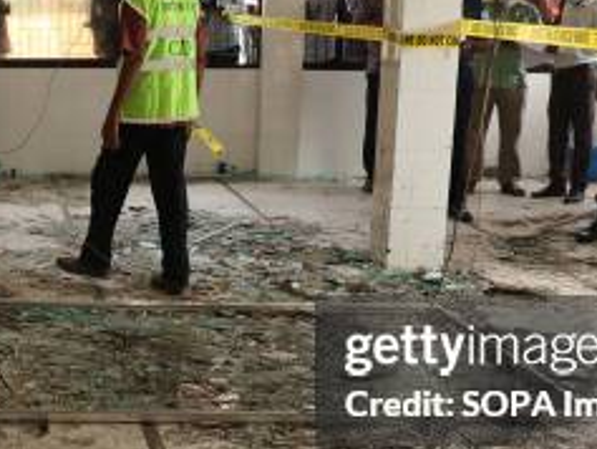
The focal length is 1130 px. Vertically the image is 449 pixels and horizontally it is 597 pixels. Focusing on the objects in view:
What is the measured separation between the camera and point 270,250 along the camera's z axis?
6635 mm

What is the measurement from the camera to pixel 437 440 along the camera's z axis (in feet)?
13.1

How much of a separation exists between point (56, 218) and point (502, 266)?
9.35 feet

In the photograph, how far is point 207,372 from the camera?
14.8 feet

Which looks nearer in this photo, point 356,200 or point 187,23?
point 187,23

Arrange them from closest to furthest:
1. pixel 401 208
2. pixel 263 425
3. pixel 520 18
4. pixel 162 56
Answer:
pixel 263 425 → pixel 162 56 → pixel 401 208 → pixel 520 18

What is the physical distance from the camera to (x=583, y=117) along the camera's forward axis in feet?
28.3

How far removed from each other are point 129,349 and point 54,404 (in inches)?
28.2

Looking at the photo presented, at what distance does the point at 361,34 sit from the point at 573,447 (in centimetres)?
391

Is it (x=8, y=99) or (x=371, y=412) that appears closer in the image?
(x=371, y=412)

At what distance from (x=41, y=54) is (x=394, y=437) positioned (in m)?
5.68

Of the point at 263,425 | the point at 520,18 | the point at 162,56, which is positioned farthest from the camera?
the point at 520,18

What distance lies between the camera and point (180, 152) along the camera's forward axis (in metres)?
5.43

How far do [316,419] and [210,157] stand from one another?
5.32m

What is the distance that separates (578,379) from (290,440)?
1.49 meters

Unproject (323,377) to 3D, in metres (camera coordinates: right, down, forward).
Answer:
(0.10, 0.61, 4.60)

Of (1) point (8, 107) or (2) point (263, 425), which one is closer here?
(2) point (263, 425)

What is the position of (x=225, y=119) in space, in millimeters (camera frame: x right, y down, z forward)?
(-595, -846, 9129)

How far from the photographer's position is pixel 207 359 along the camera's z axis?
15.3 feet

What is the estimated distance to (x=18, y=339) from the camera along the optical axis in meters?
4.73

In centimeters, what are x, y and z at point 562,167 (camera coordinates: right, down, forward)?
(201, -44, 895)

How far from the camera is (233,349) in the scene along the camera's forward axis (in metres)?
4.80

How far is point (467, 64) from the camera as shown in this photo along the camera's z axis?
7854 millimetres
